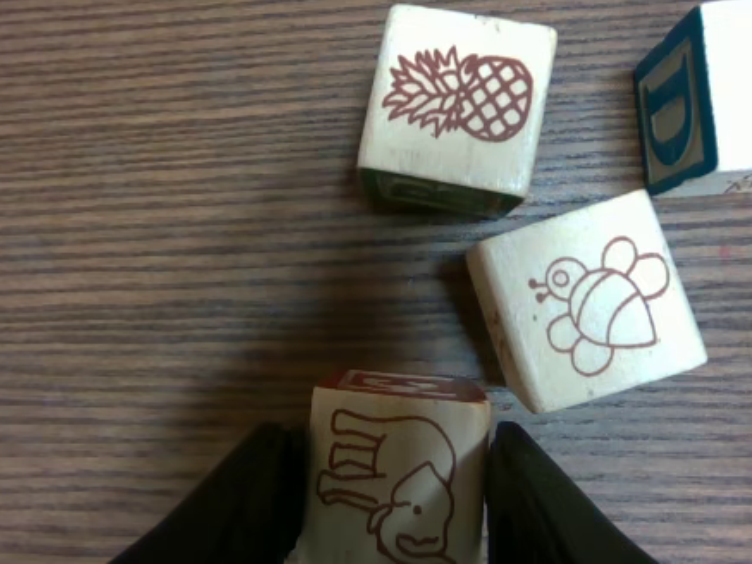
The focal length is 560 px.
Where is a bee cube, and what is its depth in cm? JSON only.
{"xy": [591, 303], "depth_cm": 9.2}
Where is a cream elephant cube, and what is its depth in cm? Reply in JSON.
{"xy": [400, 487], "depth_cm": 8.5}
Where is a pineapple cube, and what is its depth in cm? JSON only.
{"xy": [455, 109], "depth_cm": 9.7}
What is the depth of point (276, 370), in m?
0.126
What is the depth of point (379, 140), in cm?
9.7
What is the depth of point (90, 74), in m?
0.135
